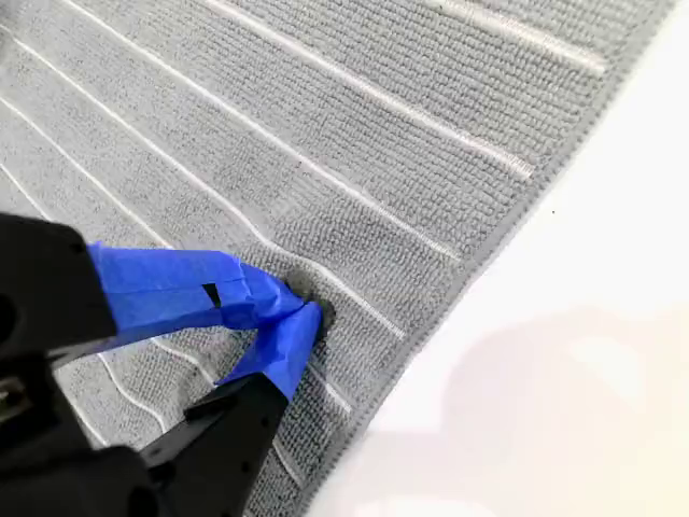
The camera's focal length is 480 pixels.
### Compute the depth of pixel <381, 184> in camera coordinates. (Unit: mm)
131 millimetres

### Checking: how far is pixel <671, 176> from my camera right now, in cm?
10.2 centimetres

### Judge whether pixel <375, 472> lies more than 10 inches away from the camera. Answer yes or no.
no

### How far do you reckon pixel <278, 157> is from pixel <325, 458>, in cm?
8.8 centimetres

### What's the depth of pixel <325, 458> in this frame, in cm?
13.7 centimetres

